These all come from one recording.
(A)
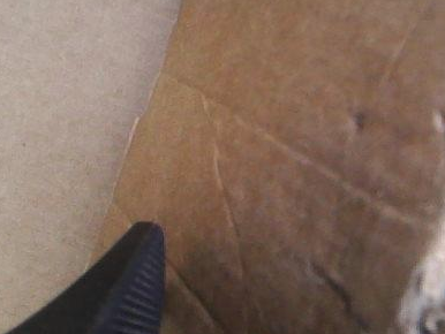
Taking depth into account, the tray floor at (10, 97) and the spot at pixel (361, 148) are 13 centimetres apart.
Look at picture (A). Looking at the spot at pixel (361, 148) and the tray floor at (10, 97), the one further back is the tray floor at (10, 97).
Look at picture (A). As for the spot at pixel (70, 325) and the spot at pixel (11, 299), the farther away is the spot at pixel (11, 299).
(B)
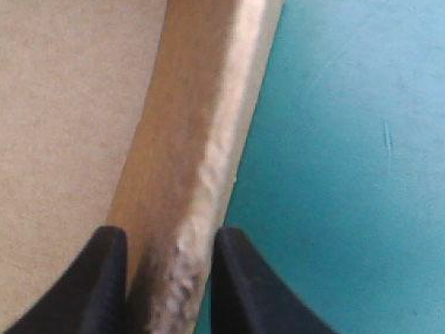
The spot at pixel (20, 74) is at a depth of 19 centimetres.
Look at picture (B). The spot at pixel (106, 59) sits 19 centimetres from the camera.
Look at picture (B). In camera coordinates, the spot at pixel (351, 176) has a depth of 18 centimetres.
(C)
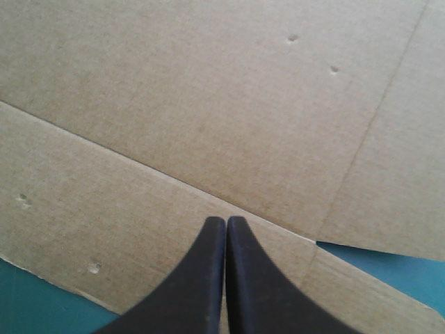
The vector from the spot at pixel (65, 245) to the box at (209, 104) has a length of 15 centimetres.
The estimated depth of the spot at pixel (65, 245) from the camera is 25 centimetres.
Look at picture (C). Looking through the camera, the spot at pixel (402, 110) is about 29 centimetres away.
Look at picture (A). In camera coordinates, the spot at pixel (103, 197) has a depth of 19 centimetres.
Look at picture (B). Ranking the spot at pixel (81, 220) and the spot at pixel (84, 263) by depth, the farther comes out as the spot at pixel (81, 220).
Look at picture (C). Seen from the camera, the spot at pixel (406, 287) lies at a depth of 26 centimetres.
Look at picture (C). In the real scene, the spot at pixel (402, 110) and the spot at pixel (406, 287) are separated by 14 centimetres, point to point.
